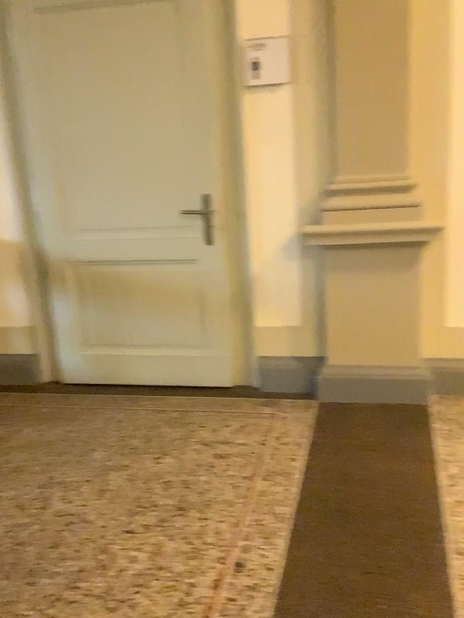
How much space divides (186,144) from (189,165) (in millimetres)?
107

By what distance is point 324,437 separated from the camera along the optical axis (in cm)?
347

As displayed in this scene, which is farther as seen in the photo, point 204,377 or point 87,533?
point 204,377

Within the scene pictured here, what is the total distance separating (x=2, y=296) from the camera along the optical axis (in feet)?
14.0

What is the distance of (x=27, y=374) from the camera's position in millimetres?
4370

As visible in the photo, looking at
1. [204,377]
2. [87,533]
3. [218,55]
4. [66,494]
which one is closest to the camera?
[87,533]

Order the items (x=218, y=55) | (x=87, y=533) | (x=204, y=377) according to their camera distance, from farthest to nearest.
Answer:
(x=204, y=377) > (x=218, y=55) > (x=87, y=533)

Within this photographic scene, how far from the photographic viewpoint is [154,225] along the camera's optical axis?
3950 millimetres

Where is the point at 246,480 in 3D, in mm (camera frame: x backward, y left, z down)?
(-3127, -60, 715)

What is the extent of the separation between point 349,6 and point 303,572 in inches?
96.8

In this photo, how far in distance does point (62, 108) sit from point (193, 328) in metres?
1.34

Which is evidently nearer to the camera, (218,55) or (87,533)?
(87,533)

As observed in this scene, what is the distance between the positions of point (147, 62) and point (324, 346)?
5.50ft

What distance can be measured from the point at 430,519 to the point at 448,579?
13.8 inches

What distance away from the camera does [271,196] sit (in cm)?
383

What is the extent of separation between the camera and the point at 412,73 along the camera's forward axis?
11.6 feet

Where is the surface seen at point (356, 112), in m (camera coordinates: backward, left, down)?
(-3.58, -0.58, -0.92)

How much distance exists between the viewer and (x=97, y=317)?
417cm

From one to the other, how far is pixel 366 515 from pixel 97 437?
1.41 metres

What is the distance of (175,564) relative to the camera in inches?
102

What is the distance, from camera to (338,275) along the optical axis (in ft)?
12.4

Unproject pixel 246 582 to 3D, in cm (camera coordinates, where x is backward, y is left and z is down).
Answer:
(-246, -5, 90)
